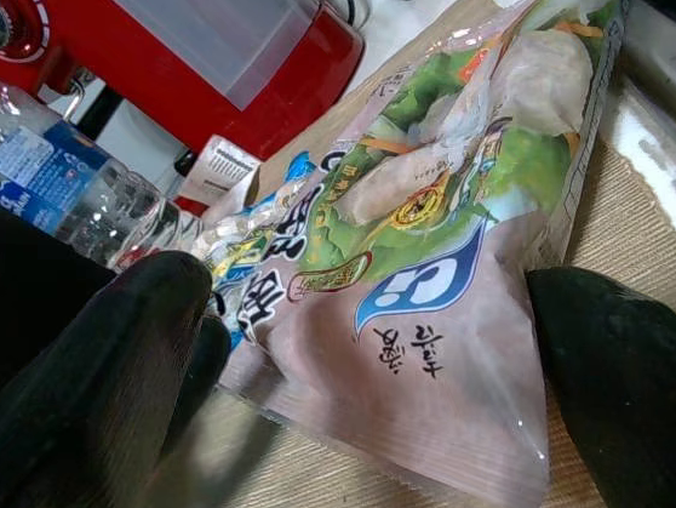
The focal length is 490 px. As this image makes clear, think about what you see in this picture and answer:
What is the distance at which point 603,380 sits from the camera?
7.2 cm

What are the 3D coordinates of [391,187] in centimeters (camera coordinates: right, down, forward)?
(1.7, -2.1, 15.6)

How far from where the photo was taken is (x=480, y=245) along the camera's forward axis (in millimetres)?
93

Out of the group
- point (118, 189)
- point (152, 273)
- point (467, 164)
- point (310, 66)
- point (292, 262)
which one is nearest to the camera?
point (152, 273)

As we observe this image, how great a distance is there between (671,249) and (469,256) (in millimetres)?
42

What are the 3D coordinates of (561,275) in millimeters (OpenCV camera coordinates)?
(39, 4, 88)

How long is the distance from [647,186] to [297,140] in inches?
11.60

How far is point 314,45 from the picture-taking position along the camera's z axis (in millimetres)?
385

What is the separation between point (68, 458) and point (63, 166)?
10.54 inches

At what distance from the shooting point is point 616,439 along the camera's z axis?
70 millimetres

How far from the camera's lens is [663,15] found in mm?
125

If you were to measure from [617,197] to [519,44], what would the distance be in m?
0.05

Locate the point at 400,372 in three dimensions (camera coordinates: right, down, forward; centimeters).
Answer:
(1.1, 2.2, 9.2)

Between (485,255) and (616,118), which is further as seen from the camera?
(616,118)

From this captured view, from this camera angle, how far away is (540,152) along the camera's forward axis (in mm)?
101

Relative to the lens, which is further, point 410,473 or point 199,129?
point 199,129

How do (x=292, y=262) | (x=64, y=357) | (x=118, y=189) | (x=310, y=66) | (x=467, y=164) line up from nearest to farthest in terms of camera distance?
(x=64, y=357) < (x=467, y=164) < (x=292, y=262) < (x=118, y=189) < (x=310, y=66)

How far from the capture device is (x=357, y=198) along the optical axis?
0.540 ft

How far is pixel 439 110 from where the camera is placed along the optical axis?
171 mm

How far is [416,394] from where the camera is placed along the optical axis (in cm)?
8.8

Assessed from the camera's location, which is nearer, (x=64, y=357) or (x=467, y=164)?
(x=64, y=357)

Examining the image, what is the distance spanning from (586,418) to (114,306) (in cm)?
7.3
